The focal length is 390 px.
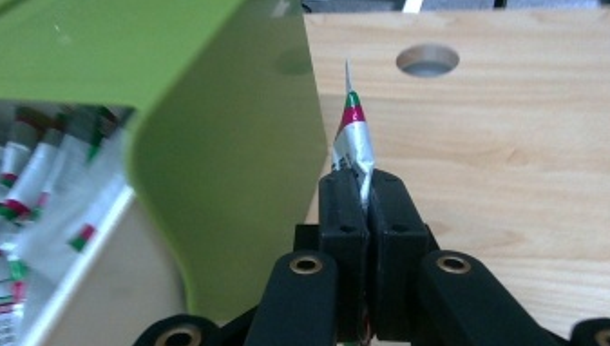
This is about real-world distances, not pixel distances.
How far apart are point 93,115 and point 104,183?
0.133 ft

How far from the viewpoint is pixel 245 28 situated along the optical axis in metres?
0.146

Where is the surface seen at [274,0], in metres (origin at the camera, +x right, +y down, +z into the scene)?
(-0.013, -0.073, 0.169)

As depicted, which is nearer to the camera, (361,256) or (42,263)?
(361,256)

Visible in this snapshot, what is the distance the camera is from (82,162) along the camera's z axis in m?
0.141

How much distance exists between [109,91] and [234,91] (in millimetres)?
42

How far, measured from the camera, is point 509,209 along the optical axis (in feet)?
0.698

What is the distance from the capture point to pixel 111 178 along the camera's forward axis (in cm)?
13.2

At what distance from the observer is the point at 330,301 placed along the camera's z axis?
0.062 meters

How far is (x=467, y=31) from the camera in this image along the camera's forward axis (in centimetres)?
34.2

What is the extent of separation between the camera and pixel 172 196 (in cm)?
11.2

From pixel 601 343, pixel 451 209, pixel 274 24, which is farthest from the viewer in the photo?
pixel 451 209

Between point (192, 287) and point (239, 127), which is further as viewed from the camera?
point (239, 127)

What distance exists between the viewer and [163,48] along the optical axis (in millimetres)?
127

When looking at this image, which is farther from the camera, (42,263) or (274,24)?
(274,24)

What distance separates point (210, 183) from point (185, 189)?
0.014m

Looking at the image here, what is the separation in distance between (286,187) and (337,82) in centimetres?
15.3

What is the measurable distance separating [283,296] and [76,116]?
0.141 metres

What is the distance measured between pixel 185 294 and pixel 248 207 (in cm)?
4.5

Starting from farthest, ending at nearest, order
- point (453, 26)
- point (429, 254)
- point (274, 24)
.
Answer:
point (453, 26) > point (274, 24) > point (429, 254)

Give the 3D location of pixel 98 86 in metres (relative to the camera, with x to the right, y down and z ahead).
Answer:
(-0.060, -0.025, 0.117)

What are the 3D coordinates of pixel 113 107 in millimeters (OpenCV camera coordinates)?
(-53, -18, 110)

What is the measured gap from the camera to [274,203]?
18.6 cm
